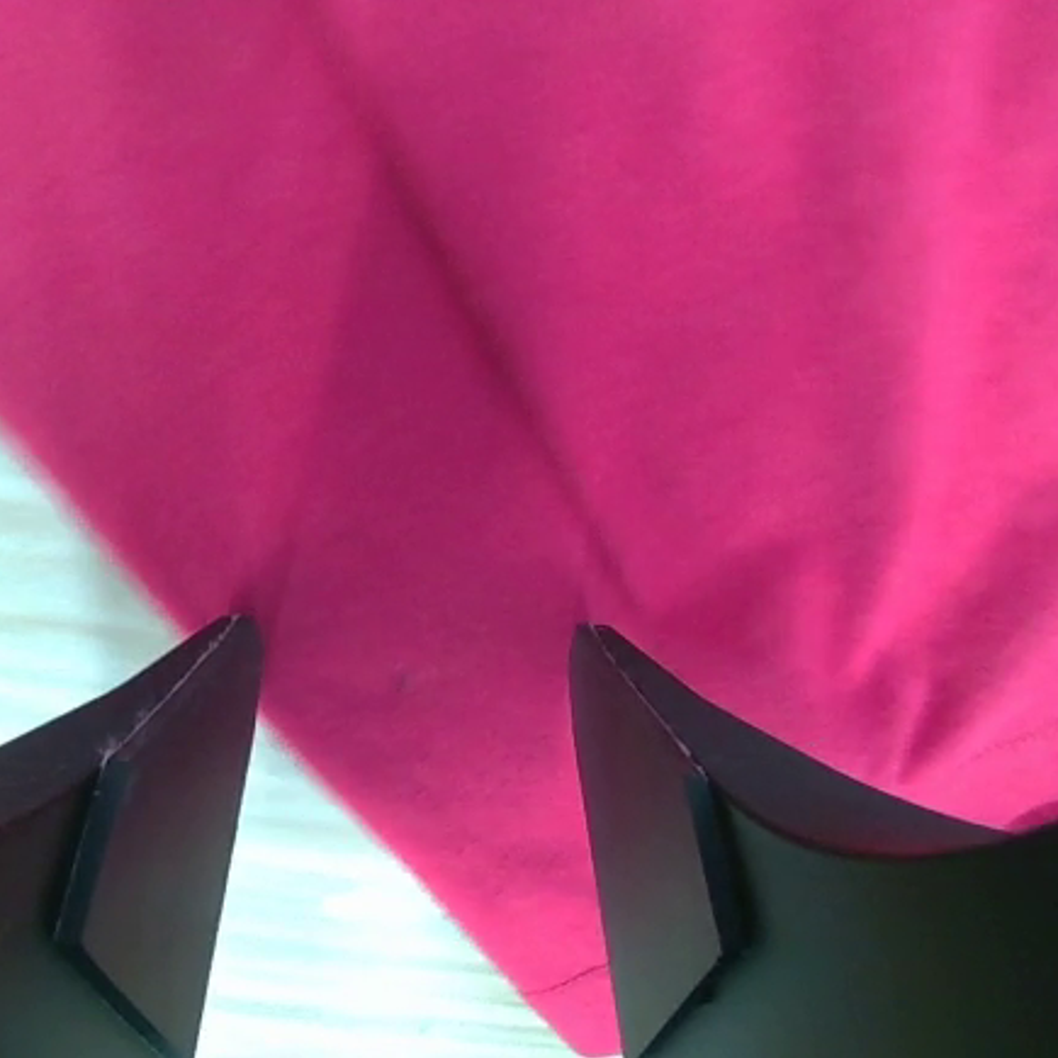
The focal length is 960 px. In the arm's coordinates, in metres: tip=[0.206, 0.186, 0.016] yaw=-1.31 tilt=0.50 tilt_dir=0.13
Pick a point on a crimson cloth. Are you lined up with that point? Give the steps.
Crimson cloth: at (446, 307)
Where the gripper would land: (406, 642)
Offset right in the picture ≈ 0.006 m
Offset up in the picture ≈ 0.052 m
Picture right, in the arm's axes = (cos(yaw), sin(yaw)) = (cos(-1.31), sin(-1.31)) = (0.258, -0.966)
Picture up, in the arm's axes = (-sin(yaw), cos(yaw)) = (0.966, 0.258)
Move = offset right × picture right + offset up × picture up = 0.006 × (0.258, -0.966) + 0.052 × (0.966, 0.258) = (0.052, 0.008) m
Target = tip + move = (0.206, 0.186) + (0.052, 0.008) = (0.258, 0.194) m
Length of the move = √(0.052² + 0.008²) = 0.053 m
Lined up (within 0.02 m)? 0.053 ≥ 0.02, so no
